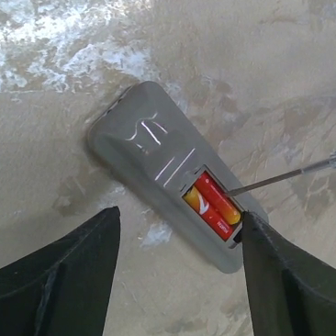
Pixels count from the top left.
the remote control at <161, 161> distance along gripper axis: 4.5 centimeters
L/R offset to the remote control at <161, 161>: 1.1 centimeters to the left
